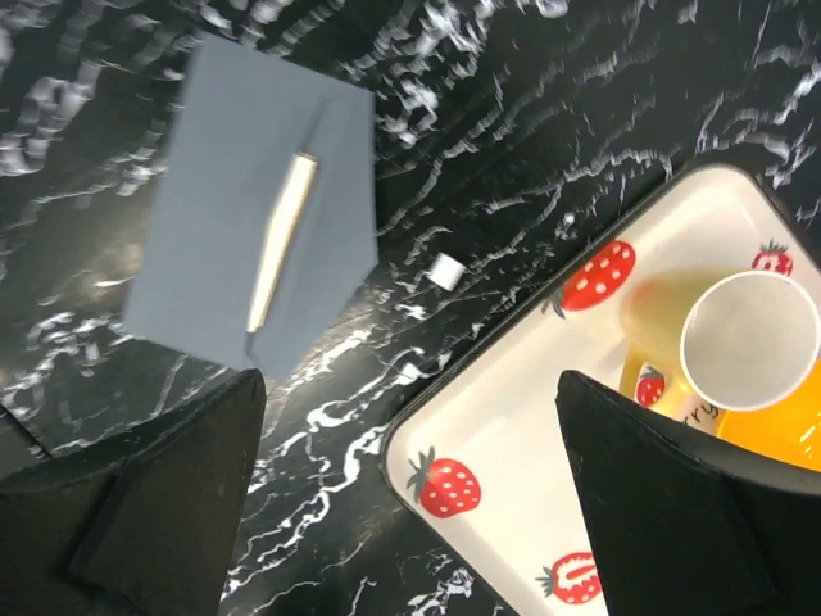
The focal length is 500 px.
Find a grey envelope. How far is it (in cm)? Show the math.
Location: (258, 109)
Edges: (228, 366), (308, 70)
Span in pixels = √((308 - 228)² + (366 - 70)²) = 307 px
Physical span ≈ 21.9 cm
Distance from the camera = focal length · physical span / span in pixels = 500 · 21.9 / 307 = 35.7 cm
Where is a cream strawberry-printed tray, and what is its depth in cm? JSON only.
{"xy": [475, 454], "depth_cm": 39.0}
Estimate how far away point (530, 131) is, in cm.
35.9
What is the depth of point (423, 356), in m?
0.38
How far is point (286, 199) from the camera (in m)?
0.35
